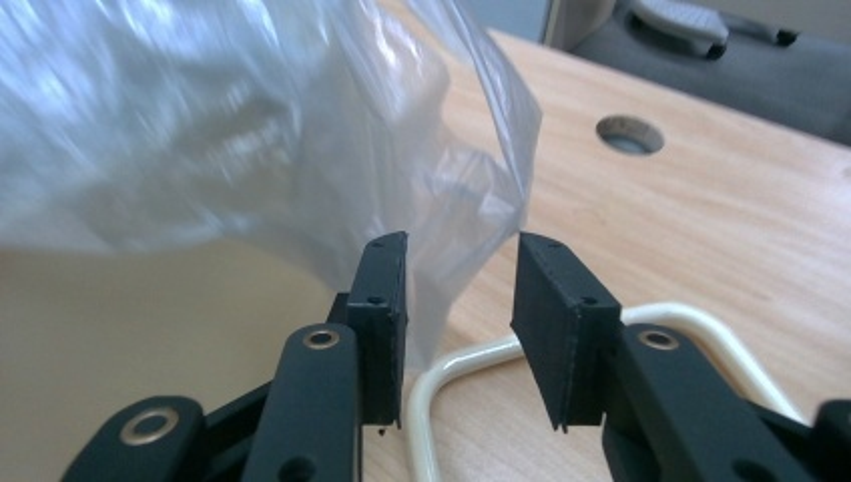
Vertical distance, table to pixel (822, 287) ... 0.000 meters
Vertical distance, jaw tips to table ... 0.105 meters
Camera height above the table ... 0.195 meters
